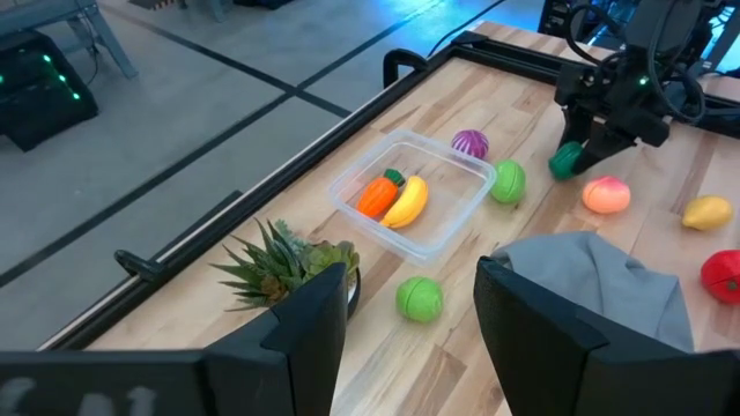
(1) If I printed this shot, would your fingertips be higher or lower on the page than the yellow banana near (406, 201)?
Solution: Lower
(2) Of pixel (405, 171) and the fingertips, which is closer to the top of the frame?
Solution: Pixel (405, 171)
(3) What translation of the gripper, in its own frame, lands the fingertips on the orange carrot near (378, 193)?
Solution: 0.5 cm left; 9.5 cm down; 39.1 cm forward
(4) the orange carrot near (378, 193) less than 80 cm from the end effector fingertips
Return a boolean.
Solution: True
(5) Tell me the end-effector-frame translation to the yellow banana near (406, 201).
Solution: 3.2 cm right; 10.3 cm down; 38.1 cm forward
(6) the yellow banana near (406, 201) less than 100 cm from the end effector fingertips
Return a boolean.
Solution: True
